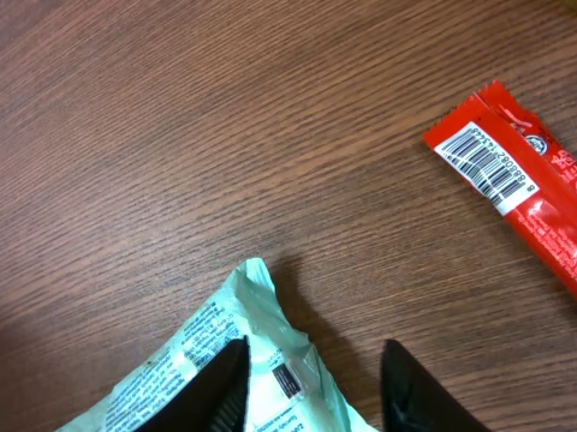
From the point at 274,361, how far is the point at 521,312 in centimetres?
8.5

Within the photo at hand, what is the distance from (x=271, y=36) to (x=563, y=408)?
179mm

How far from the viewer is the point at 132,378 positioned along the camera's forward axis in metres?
0.156

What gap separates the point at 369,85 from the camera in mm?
152

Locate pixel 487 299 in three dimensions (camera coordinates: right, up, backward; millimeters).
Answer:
(69, -29, -130)

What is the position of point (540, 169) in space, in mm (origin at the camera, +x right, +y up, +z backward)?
(80, 15, -118)

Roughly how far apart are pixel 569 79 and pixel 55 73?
0.799 ft

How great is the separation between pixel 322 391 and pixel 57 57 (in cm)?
22.1

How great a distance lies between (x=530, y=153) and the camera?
12.0 centimetres

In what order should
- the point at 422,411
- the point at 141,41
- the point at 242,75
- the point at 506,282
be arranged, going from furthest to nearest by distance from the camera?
the point at 141,41 → the point at 242,75 → the point at 506,282 → the point at 422,411

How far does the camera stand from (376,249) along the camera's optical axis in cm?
14.6

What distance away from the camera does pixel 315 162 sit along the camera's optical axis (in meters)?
0.158

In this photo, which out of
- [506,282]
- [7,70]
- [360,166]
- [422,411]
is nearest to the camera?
[422,411]

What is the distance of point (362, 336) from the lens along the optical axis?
0.477 feet

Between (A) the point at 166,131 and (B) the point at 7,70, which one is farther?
(B) the point at 7,70

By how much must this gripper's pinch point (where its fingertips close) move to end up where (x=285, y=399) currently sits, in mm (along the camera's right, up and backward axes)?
(-7, -26, -33)

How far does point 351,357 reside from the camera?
0.147 meters

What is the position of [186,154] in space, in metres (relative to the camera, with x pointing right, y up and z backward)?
(-0.046, 0.028, -0.182)

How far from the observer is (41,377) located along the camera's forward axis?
0.672 ft

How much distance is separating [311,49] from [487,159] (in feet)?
0.278

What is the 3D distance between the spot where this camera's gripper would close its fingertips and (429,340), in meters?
0.062

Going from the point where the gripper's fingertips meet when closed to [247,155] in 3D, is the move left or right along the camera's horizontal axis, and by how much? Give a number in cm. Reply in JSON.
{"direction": "left", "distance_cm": 2.4}

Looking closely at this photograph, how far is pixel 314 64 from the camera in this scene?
0.532 ft

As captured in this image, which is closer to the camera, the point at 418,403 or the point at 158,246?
the point at 418,403

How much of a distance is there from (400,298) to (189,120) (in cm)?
12.2

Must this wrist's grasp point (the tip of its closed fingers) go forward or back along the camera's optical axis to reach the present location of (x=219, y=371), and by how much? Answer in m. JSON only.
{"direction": "back", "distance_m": 0.020}

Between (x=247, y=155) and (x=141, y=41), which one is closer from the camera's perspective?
(x=247, y=155)
